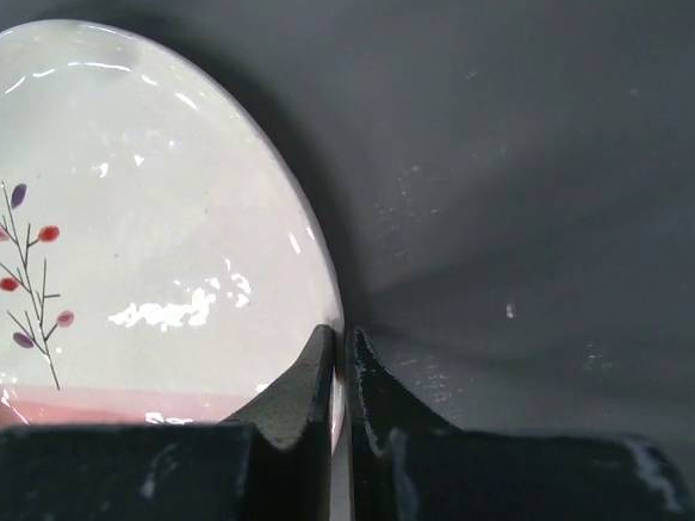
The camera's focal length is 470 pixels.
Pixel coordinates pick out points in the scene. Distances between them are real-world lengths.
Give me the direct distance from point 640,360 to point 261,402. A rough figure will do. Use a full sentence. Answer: The distance from point 640,360 to point 261,402 is 106 mm.
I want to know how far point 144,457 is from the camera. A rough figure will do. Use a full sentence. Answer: The photo places point 144,457 at a depth of 33 mm.
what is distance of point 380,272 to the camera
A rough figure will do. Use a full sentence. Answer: From where the picture was taken, point 380,272 is about 148 mm away.
